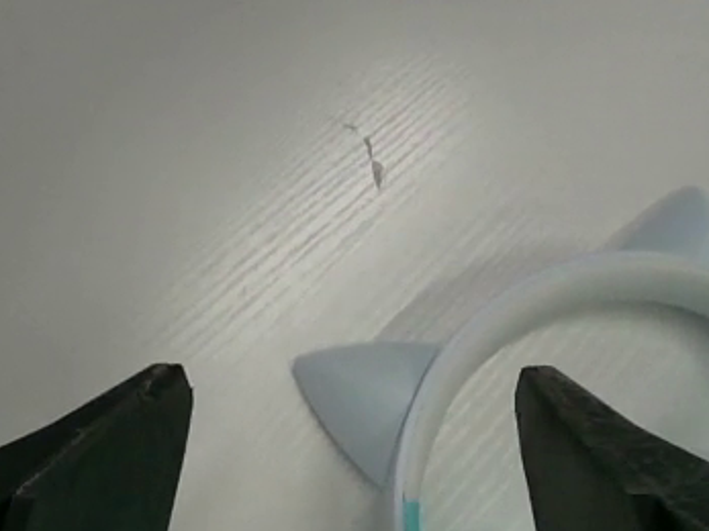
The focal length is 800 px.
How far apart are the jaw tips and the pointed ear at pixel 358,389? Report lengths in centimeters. about 13.0 cm
